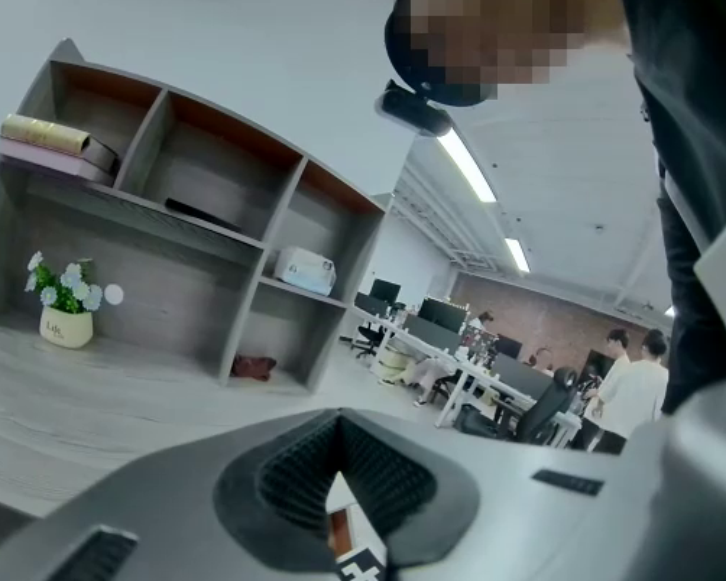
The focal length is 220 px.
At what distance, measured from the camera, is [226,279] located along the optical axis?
18.18 inches

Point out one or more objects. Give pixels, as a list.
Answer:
- small flower pot (64,304)

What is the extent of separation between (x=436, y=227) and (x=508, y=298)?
2.225m

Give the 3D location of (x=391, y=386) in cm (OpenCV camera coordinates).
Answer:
(38.9, 125.1, 268.4)

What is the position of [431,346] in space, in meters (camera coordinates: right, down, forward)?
(0.792, 0.626, 2.404)

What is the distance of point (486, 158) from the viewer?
2018 millimetres

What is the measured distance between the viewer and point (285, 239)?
1.751 ft

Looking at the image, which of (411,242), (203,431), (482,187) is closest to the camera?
(203,431)

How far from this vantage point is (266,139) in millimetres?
364

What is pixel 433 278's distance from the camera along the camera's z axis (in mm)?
4834

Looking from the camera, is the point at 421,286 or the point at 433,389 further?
the point at 421,286

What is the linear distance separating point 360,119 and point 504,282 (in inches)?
198.82

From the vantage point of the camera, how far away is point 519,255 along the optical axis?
10.015 ft

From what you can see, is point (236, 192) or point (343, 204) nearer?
point (236, 192)

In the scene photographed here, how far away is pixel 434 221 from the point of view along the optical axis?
395.4 centimetres

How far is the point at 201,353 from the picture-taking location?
1.479 ft

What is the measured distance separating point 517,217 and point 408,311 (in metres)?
2.068

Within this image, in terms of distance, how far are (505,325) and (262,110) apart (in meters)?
5.213
